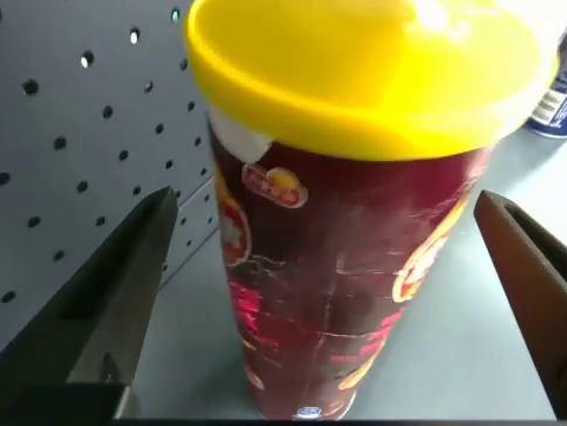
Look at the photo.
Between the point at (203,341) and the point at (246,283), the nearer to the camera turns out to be the point at (246,283).
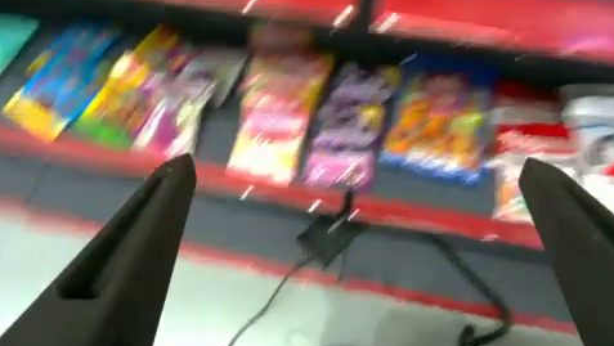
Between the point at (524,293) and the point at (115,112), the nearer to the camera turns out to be the point at (115,112).
